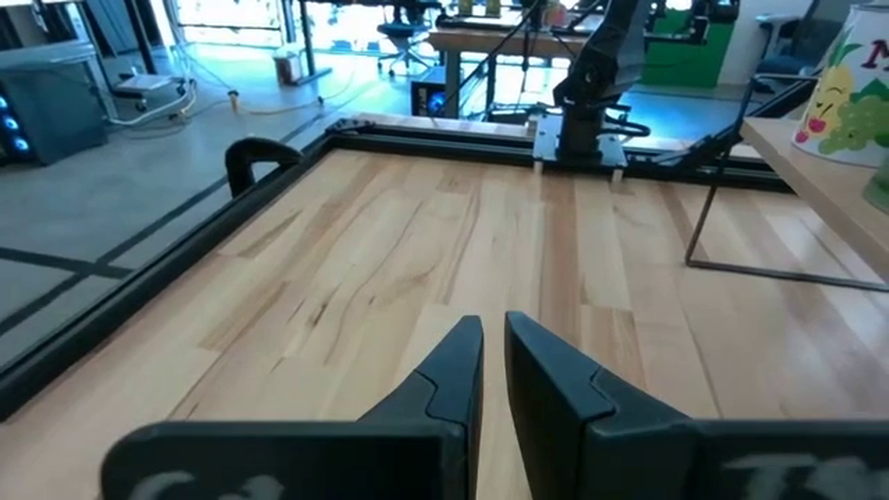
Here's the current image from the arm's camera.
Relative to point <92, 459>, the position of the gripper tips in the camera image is higher.
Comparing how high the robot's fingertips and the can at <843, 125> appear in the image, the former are lower.
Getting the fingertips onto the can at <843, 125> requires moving 23.7 centimetres right, 3.6 centimetres up and 19.5 centimetres forward.
